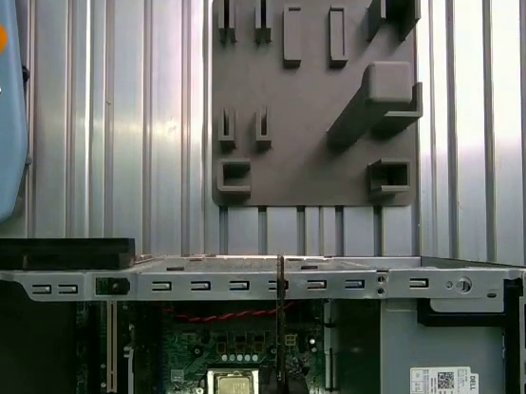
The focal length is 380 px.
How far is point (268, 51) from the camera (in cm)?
37.9
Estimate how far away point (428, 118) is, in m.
0.386
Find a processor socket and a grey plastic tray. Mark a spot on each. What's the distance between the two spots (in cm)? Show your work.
Processor socket: pixel (234, 384), depth ≈ 36.3 cm
Grey plastic tray: pixel (289, 78), depth ≈ 37.9 cm
Offset across the image ≈ 30.9 cm
Depth offset = 37.9 − 36.3 = 1.6 cm
Distance = √(offset across the image² + depth offset²) = √(30.9² + 1.6²) = 30.9 cm
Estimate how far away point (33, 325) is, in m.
0.278
